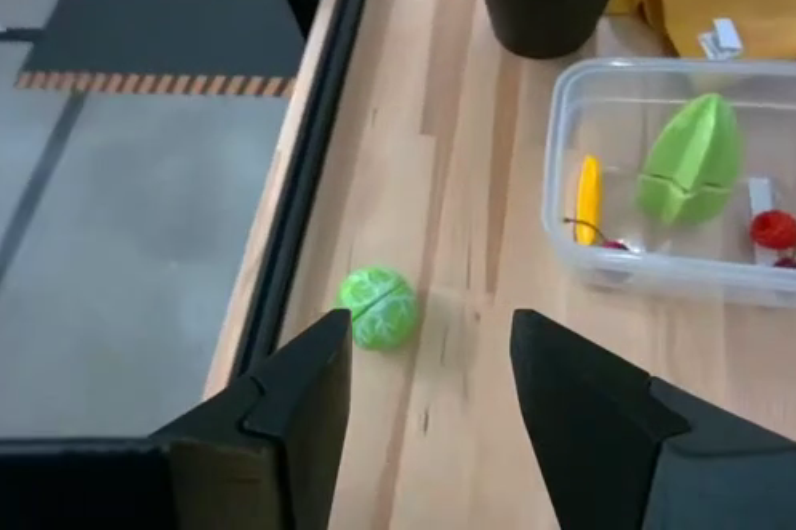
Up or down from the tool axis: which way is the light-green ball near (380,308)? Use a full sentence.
To aim directly at the light-green ball near (380,308), the end effector must shift, in its own frame, down.
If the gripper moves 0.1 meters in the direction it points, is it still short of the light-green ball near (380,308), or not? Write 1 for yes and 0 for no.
1
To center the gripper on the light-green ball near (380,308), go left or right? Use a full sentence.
For alignment with the light-green ball near (380,308), the direction of travel is left.
